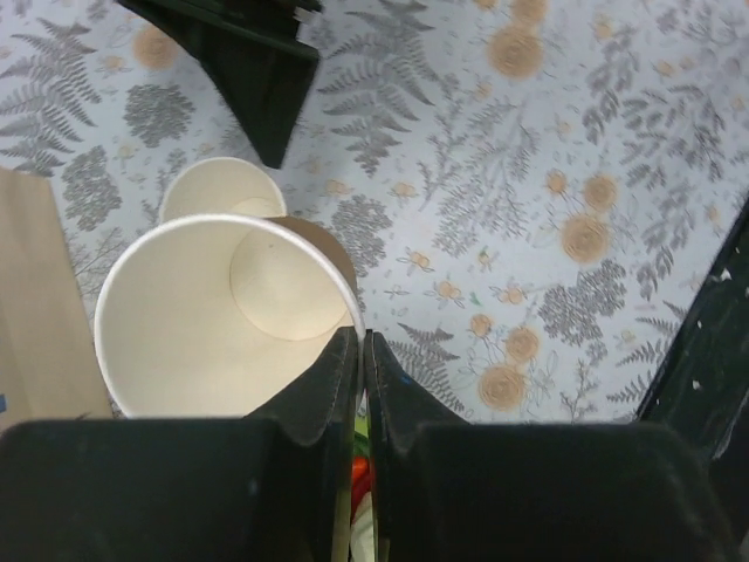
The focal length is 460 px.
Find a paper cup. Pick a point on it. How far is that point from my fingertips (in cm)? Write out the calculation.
Where the fingertips would meet: at (361, 340), depth: about 14.9 cm
Paper cup: at (219, 307), depth: about 19.2 cm
Ahead = object depth - fingertip depth = 19.2 - 14.9 = 4.3 cm
Right of the fingertips: about -6.0 cm
Down from the fingertips: about -0.9 cm
Total distance = sqrt(ahead^2 + right^2 + down^2) = sqrt(4.3^2 + (-6.0)^2 + (-0.9)^2) = 7.4 cm
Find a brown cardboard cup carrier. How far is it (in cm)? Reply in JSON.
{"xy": [50, 377], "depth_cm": 35.0}
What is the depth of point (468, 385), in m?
0.40
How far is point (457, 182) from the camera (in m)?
0.40
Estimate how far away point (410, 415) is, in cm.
8.0
